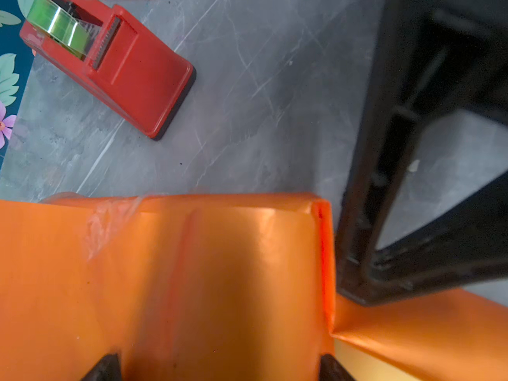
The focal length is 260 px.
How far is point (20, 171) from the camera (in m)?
0.336
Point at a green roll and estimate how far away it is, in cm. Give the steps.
Pixel: (49, 18)
Edges: (52, 37), (68, 14)
Size in the image = sqrt((68 - 52)**2 + (37 - 14)**2) = 28 px
Actual size ~ 2.0 cm
Depth = focal length * actual size / size in the image = 260 * 2.0 / 28 = 18.6 cm
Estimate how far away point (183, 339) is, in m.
0.080
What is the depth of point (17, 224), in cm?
14.2
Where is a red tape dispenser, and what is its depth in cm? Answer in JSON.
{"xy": [137, 55], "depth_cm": 17.1}
